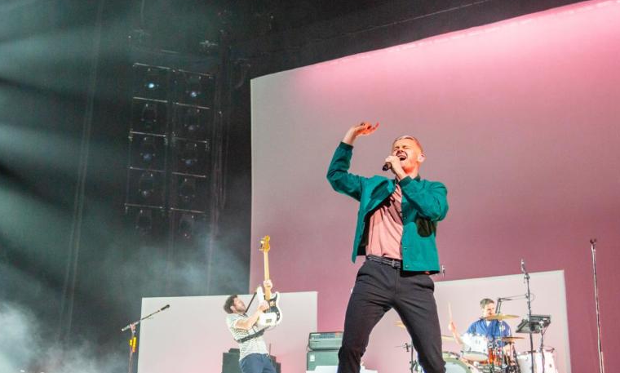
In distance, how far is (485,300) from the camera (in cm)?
716

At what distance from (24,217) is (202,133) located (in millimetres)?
3119

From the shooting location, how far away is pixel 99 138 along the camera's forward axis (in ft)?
34.0

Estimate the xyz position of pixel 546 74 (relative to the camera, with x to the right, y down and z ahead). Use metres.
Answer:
(2.69, -1.27, 8.07)

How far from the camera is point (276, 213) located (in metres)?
9.49

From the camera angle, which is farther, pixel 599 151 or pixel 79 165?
pixel 79 165

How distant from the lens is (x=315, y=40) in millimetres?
9283

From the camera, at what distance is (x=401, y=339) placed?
8.24 metres

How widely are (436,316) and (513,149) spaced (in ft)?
17.1

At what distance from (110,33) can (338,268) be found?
485cm

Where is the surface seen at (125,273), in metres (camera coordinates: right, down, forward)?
(-2.51, 1.19, 9.77)

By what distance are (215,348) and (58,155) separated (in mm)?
3969

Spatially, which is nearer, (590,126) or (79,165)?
(590,126)

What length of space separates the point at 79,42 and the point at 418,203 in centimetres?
877

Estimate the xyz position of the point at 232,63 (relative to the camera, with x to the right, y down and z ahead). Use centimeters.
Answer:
(-108, -171, 1014)

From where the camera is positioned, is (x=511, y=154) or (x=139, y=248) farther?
(x=139, y=248)

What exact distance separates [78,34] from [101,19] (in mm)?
496

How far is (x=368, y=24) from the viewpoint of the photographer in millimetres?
8818

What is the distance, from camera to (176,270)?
962 cm

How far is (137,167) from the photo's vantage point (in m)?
9.65

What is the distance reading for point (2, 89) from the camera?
11.2 metres
